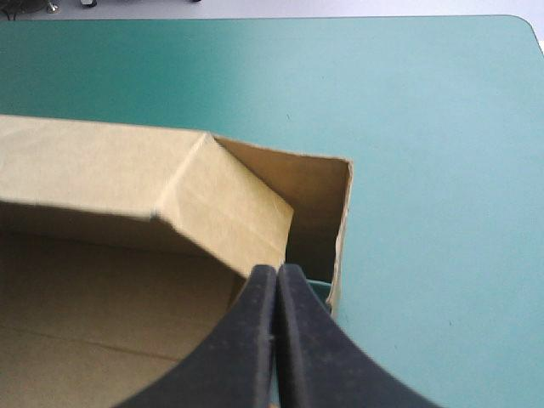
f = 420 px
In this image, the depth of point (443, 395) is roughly 35.7 centimetres.
